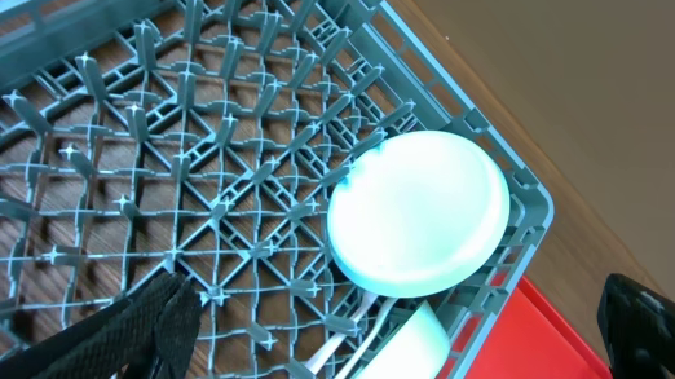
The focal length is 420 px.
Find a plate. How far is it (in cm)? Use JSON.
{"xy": [418, 214], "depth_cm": 38.2}
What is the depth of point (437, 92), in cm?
51.0
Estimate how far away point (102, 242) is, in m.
0.37
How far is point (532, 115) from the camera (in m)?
0.64
